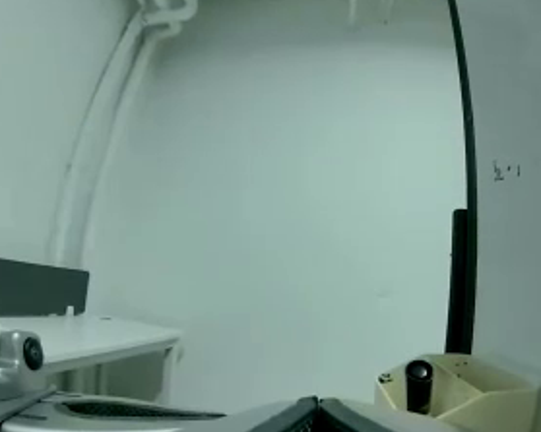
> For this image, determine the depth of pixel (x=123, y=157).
Approx. 208.9 centimeters
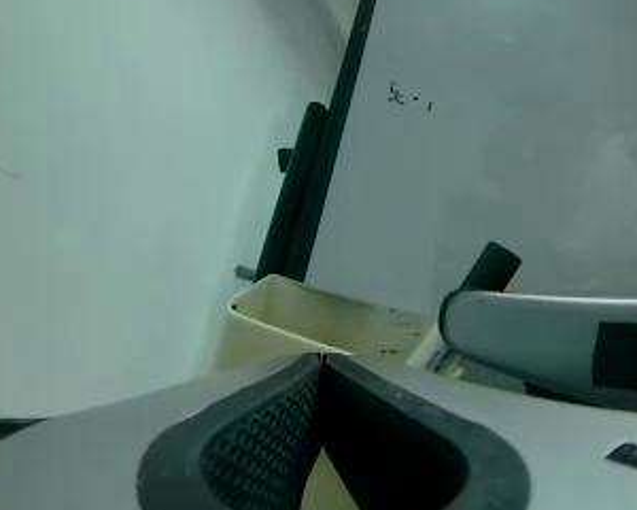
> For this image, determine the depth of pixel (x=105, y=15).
Approx. 98.6 centimeters
